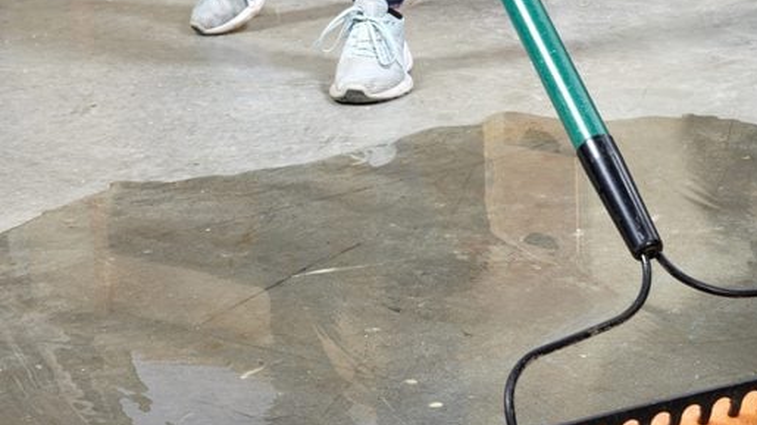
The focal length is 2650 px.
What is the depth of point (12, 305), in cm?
264.0
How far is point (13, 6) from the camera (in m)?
3.752
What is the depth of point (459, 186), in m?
2.917
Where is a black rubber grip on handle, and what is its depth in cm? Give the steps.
Location: (619, 194)
Edge pixels: (590, 138), (651, 255)
Apparent size = sqrt((651 - 590)**2 + (255 - 138)**2) = 132 px
Physical size ~ 11.7 cm
Distance = focal length * physical size / apparent size = 2650 * 11.7 / 132 = 234.9 cm
